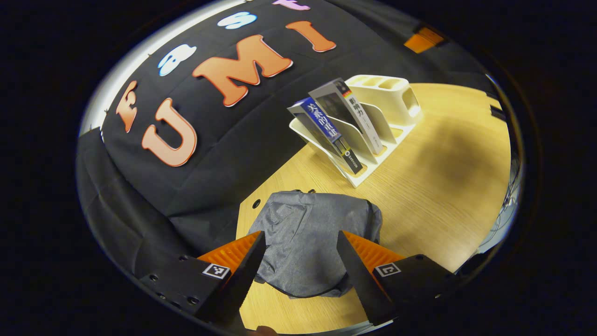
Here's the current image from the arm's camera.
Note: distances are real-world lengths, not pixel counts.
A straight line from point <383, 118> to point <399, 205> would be 9.2 inches long.
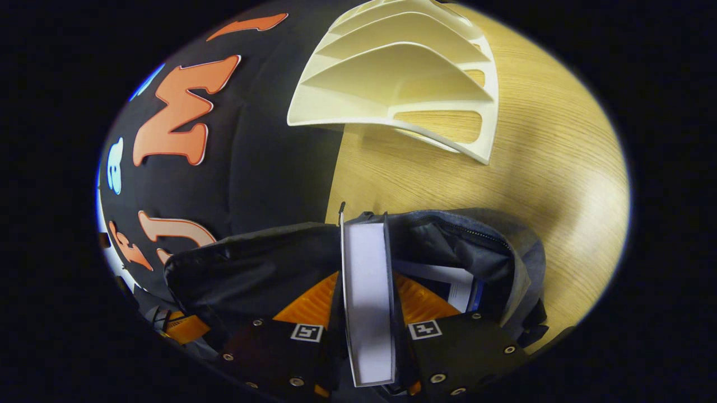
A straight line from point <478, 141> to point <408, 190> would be 5.3 inches long.
